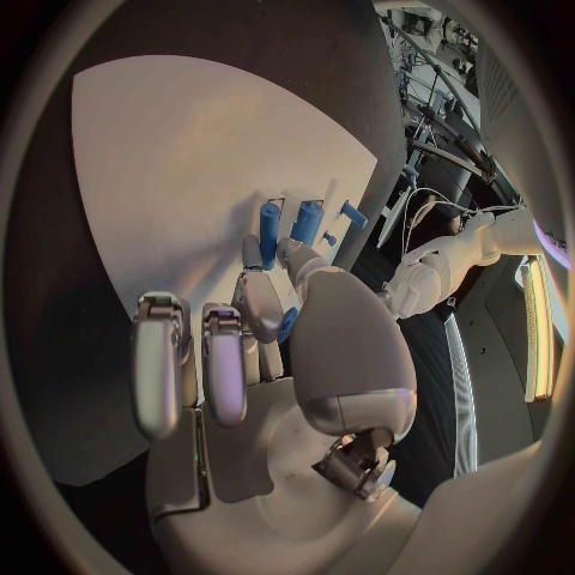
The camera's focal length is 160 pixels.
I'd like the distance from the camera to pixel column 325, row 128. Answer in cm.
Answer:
12.6 centimetres or so.
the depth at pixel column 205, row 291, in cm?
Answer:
Roughly 13.7 centimetres.
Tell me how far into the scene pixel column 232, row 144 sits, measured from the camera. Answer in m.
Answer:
About 0.084 metres from the camera.
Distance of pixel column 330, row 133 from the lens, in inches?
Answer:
Roughly 5.3 inches from the viewpoint.
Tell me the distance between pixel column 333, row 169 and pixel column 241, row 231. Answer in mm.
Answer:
My estimate is 131 millimetres.
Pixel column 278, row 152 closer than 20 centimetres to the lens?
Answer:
yep
